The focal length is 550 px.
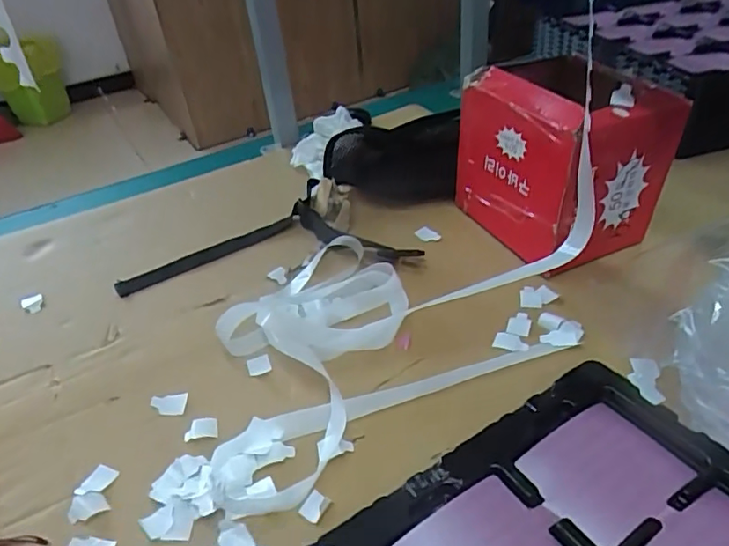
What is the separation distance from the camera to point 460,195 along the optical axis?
23.36 inches

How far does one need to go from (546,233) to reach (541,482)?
8.75 inches

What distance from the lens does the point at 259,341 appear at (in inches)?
18.34

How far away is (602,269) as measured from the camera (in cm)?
50.1

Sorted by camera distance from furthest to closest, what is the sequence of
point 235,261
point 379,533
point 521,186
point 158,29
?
point 158,29, point 235,261, point 521,186, point 379,533

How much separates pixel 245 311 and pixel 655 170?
1.208 ft

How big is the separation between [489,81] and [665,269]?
21.9 cm

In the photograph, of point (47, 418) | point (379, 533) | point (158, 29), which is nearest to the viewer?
point (379, 533)

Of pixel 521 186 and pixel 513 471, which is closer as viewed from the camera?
pixel 513 471

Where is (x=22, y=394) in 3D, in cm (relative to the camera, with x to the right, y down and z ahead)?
(-27.2, 9.6, 44.1)

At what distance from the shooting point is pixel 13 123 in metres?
2.329

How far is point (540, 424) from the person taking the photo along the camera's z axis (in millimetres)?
375

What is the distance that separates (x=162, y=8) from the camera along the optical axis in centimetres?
157.9

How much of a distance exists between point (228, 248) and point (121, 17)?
177.0cm

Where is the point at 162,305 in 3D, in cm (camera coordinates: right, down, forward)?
(-19.1, 3.0, 52.5)

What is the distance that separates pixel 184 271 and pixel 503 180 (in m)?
0.328

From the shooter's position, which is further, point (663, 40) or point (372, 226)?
point (663, 40)

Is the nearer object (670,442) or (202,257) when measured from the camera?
(670,442)

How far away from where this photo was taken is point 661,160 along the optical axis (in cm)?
47.5

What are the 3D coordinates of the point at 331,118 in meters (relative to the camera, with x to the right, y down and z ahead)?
(-0.042, -0.197, 0.707)

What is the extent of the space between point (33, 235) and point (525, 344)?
1.756 ft

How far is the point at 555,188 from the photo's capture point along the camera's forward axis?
0.455m

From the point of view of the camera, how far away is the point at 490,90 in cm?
49.3
